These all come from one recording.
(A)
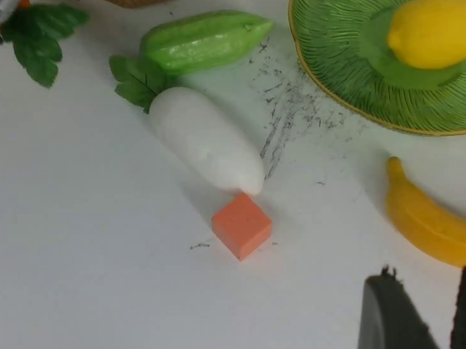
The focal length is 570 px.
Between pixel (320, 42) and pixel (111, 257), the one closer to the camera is pixel (111, 257).
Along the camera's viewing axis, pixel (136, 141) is 53.5 centimeters out.
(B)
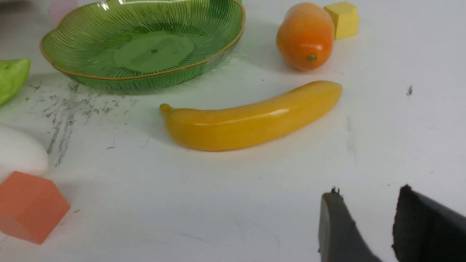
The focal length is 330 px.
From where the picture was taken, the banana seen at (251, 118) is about 28.6 centimeters away.
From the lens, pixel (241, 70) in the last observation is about 40.4 centimeters away.
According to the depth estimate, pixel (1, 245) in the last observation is 24.4 centimeters from the camera.
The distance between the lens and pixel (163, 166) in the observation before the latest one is 52.3 centimeters.
